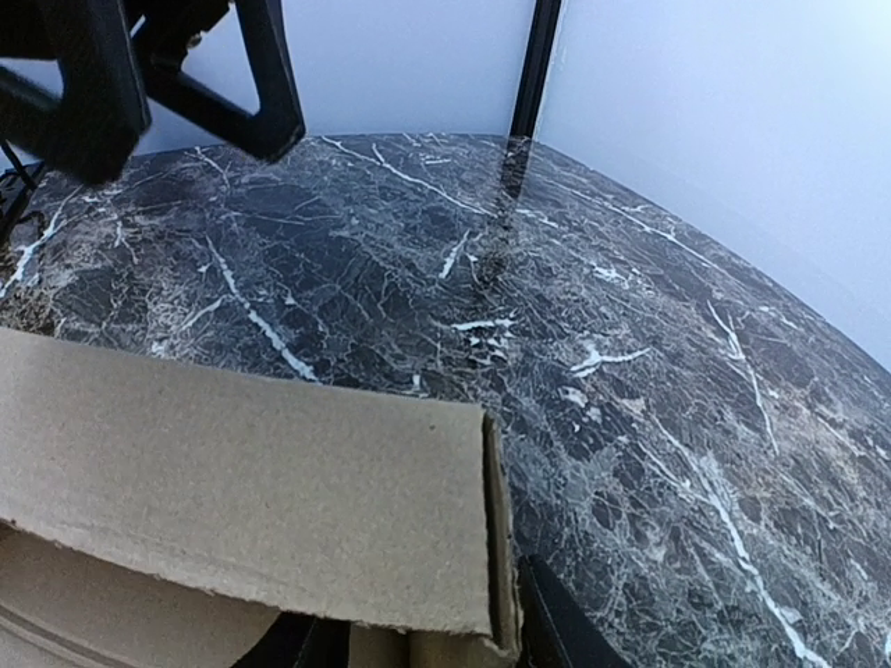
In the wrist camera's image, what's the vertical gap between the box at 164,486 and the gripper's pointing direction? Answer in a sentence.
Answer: The TCP, moving up or down in the tool frame to center on the box at 164,486, needs to go 3.4 cm up.
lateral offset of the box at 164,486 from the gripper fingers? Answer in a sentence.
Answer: I need to move sideways to line up with the box at 164,486, and the move is 4.6 cm left.
